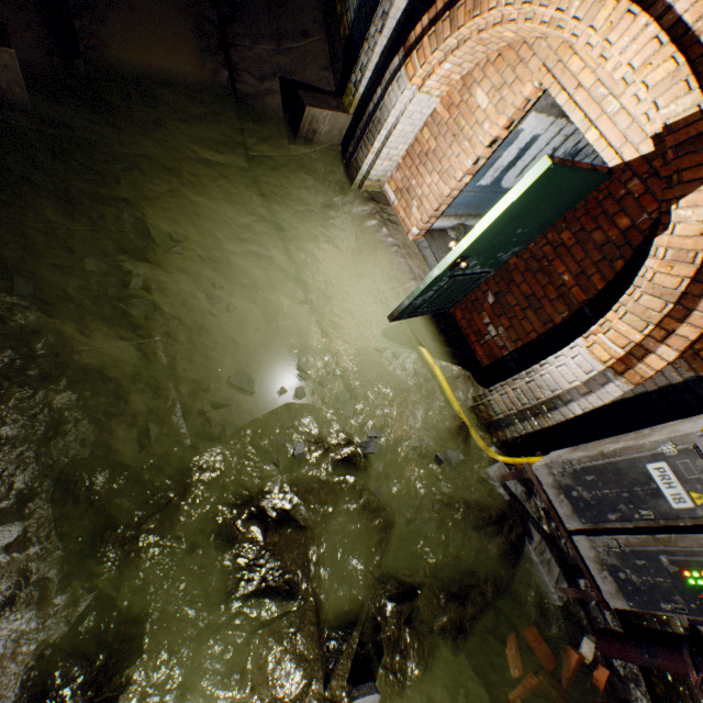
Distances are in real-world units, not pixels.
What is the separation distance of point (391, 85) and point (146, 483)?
4.59 meters

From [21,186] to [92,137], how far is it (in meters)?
1.05

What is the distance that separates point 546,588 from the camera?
343 cm

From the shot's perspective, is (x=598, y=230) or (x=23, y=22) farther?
(x=23, y=22)

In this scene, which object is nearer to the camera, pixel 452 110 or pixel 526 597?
pixel 526 597

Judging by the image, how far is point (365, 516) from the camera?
2965 millimetres

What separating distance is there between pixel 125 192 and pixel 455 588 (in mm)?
5073

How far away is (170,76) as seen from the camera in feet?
14.1

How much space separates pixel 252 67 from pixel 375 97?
73.3 inches

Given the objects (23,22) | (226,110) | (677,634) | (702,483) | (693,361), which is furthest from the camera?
(226,110)

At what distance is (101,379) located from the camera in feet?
9.16

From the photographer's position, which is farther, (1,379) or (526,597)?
(526,597)

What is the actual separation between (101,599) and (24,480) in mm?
890

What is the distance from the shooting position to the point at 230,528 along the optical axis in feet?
8.11

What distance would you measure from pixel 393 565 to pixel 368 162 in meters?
4.55

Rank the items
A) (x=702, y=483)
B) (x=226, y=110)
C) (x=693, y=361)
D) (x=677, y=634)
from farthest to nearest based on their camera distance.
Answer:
1. (x=226, y=110)
2. (x=677, y=634)
3. (x=693, y=361)
4. (x=702, y=483)

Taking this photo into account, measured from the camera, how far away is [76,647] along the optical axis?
199 cm

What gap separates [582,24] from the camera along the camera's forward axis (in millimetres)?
2451

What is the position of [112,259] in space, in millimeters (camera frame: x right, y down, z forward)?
(-2201, -845, 3238)

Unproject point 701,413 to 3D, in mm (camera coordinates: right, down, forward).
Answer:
(2613, 463, 2625)

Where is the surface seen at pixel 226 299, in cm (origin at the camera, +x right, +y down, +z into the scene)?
(-134, -56, 377)

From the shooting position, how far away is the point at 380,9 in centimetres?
399

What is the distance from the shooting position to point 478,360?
433 cm
